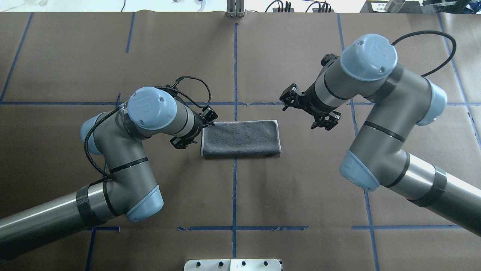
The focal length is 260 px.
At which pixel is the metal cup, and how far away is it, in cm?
(392, 6), 107.7 cm
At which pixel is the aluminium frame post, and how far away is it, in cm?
(235, 8), 99.2 cm
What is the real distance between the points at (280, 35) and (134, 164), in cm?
74.9
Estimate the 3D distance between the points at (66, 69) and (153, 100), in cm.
68.9
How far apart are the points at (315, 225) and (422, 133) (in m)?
0.474
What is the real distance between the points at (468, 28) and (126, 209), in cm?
134.8
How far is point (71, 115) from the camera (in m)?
0.874
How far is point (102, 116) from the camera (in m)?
0.504
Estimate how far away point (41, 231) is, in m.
0.465
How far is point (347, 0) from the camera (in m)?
1.203
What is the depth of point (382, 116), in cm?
45.6
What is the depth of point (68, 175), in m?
0.800
